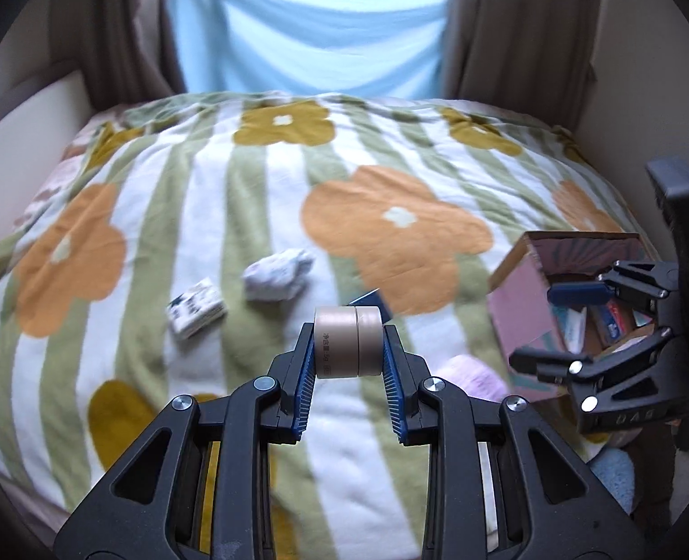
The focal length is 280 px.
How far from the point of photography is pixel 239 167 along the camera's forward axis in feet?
1.385

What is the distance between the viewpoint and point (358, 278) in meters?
0.338

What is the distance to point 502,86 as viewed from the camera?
0.783 metres

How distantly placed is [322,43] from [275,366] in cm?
113.4

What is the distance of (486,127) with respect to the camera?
715 millimetres

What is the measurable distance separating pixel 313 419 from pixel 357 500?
96 millimetres

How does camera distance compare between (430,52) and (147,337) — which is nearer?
(147,337)

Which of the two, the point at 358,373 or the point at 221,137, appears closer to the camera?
the point at 358,373

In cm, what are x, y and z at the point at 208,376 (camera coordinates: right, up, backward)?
(-14.5, -10.5, -25.9)

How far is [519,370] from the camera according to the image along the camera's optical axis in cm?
14.2

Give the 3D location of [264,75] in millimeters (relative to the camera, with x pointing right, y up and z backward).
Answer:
(-319, 784, -826)

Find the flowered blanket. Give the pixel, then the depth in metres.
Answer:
(269,204), 0.400 metres

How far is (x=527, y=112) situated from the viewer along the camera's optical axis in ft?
2.840

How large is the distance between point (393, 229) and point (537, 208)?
0.333 meters

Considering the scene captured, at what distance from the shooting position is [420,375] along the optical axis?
88 mm

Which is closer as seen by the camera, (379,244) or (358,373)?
(358,373)

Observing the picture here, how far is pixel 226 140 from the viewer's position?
1.741 feet

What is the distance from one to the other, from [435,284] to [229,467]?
326 mm
